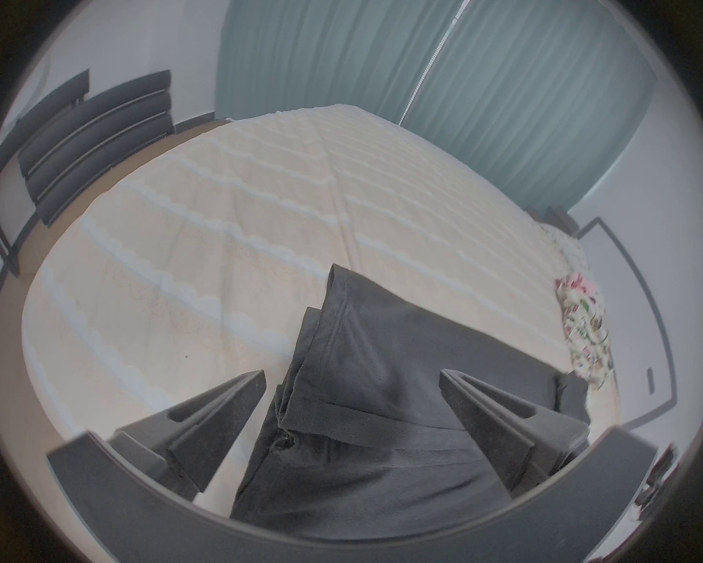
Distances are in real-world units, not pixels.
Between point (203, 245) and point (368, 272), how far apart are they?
0.535 ft

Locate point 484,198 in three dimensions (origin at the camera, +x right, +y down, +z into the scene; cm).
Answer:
(51.5, -31.9, 60.0)

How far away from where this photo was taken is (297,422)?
85mm

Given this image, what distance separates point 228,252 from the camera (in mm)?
154

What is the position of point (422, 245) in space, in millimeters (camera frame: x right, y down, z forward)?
(102, -51, 255)

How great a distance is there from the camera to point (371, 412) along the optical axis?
0.344ft

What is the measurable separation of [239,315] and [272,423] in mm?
80

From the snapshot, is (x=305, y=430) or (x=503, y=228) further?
(x=503, y=228)

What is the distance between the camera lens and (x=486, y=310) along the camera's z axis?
23.2 cm

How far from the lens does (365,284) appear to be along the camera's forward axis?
6.36 inches

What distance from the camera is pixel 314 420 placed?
0.294ft

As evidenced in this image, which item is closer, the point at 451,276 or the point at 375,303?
the point at 375,303

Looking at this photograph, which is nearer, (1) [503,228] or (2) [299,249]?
(2) [299,249]

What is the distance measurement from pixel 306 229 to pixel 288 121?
41.6cm

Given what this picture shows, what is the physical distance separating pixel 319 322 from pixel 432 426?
0.402 feet

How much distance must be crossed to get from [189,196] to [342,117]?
69.5cm

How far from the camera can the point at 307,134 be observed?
14.11 inches

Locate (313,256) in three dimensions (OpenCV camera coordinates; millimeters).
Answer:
(-35, -24, 183)

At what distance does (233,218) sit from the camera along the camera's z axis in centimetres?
17.7

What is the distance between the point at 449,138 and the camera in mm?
1077

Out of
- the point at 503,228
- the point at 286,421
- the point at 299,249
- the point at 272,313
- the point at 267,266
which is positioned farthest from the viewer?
the point at 503,228

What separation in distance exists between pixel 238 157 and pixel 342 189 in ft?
0.57

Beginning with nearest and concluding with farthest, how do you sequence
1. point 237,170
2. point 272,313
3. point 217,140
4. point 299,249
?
point 272,313 → point 299,249 → point 237,170 → point 217,140
